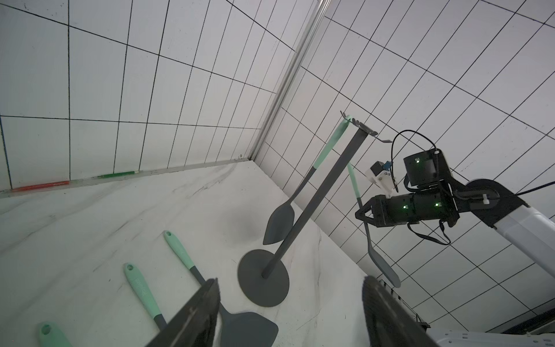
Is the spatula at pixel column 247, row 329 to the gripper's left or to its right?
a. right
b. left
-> b
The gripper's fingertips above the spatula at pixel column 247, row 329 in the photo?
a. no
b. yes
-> b
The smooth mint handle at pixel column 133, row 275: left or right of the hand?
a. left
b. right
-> a
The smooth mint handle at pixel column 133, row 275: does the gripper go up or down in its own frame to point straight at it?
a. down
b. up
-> a
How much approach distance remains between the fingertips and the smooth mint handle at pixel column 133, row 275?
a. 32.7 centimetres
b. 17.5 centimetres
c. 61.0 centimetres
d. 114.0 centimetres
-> b
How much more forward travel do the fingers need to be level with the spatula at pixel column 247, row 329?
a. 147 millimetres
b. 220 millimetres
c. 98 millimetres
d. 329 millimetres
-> a
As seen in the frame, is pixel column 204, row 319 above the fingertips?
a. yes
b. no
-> b
